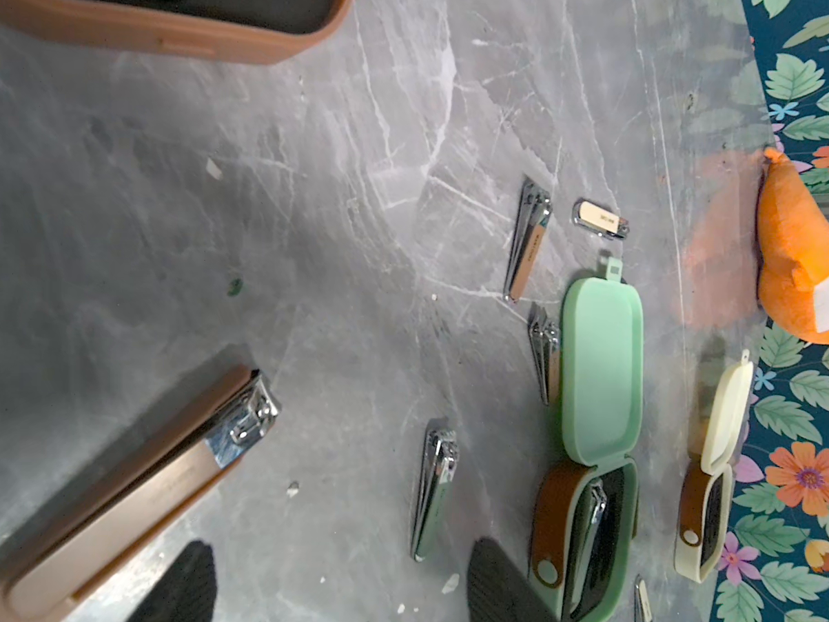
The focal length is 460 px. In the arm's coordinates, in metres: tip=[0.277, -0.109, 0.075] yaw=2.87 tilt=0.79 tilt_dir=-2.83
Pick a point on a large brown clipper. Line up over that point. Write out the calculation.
Large brown clipper: at (125, 513)
Going straight down, the gripper lands at: (235, 477)
Offset right in the picture ≈ -0.029 m
Offset up in the picture ≈ -0.002 m
Picture right, in the arm's axes = (cos(yaw), sin(yaw)) = (cos(2.87), sin(2.87)) = (-0.963, 0.268)
Picture up, in the arm's axes = (-sin(yaw), cos(yaw)) = (-0.268, -0.963)
Move = offset right · picture right + offset up · picture up = -0.029 · (-0.963, 0.268) + (-0.002) · (-0.268, -0.963) = (0.028, -0.006) m
Target = tip + move = (0.277, -0.109) + (0.028, -0.006) = (0.305, -0.115) m
Distance to move = √(0.028² + (-0.006)²) = 0.029 m
Lined up already (within 0.02 m)? 0.029 ≥ 0.02, so no
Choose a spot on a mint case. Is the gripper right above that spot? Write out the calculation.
Mint case: at (601, 372)
Going straight down, the gripper lands at: (235, 477)
Offset right in the picture ≈ 0.258 m
Offset up in the picture ≈ -0.007 m (measured parallel to the ground, though from here the point appears above the landing spot)
Picture right, in the arm's axes = (cos(yaw), sin(yaw)) = (cos(2.87), sin(2.87)) = (-0.963, 0.268)
Picture up, in the arm's axes = (-sin(yaw), cos(yaw)) = (-0.268, -0.963)
Move = offset right · picture right + offset up · picture up = 0.258 · (-0.963, 0.268) + (-0.007) · (-0.268, -0.963) = (-0.247, 0.076) m
Target = tip + move = (0.277, -0.109) + (-0.247, 0.076) = (0.030, -0.033) m
Distance to move = √((-0.247)² + 0.076²) = 0.258 m
Lined up (within 0.02 m)? 0.258 ≥ 0.02, so no
